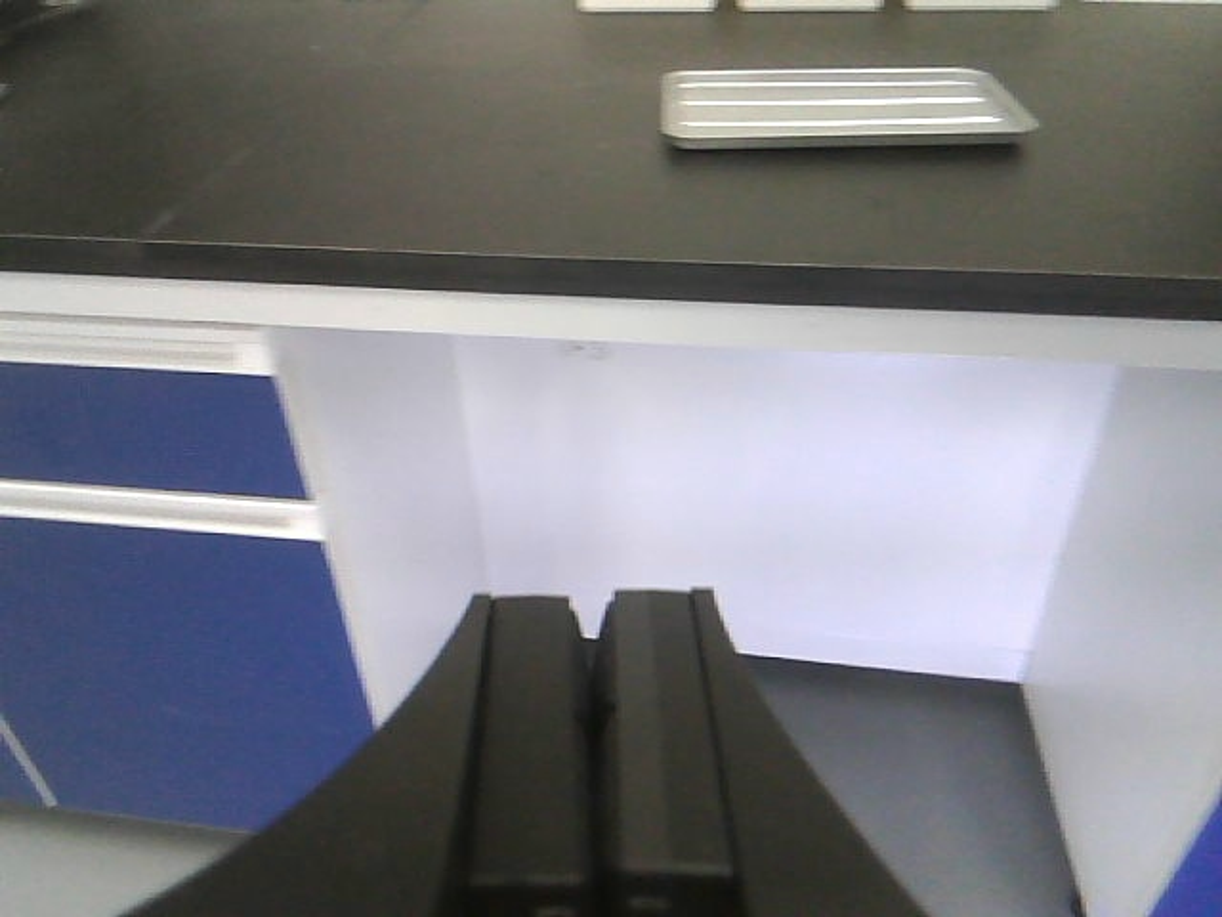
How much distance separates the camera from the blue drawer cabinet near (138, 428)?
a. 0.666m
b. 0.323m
a.
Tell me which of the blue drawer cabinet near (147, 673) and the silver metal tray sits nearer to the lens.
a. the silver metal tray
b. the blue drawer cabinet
a.
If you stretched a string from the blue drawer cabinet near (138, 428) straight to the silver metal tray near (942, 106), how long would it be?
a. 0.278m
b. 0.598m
b.
